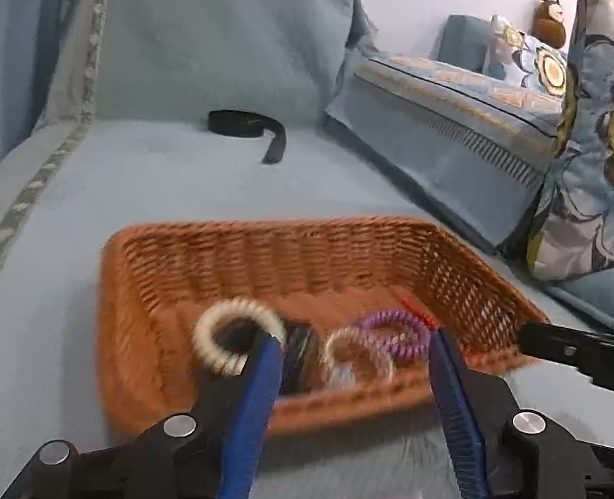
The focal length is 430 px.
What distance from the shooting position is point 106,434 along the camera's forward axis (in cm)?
22.1

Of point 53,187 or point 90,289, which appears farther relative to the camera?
point 53,187

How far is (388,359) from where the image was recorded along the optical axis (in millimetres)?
275

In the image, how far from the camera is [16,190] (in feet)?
1.680

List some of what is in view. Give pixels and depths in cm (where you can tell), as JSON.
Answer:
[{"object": "black strap", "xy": [248, 125], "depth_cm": 97.2}, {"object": "clear coil band", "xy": [357, 354]}, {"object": "purple coil band", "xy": [396, 330]}, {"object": "orange wicker basket", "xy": [287, 256], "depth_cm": 35.9}, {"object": "cream coil band", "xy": [234, 330]}]

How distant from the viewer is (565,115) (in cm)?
44.6

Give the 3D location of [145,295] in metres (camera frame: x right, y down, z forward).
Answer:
(-0.122, 0.035, 0.310)

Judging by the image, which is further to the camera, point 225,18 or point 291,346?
point 225,18

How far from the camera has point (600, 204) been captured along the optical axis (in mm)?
418

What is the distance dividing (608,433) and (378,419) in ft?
0.638

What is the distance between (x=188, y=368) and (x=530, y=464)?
238 millimetres

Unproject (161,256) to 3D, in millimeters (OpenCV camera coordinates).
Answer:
(-113, 6, 321)

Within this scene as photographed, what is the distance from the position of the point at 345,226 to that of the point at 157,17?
0.889 metres

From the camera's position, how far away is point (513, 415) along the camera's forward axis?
7.6cm

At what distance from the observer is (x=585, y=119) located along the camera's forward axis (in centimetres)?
41.4

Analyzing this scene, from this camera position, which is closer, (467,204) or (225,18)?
(467,204)

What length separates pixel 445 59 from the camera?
53.03 inches

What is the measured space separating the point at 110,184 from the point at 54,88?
553 millimetres
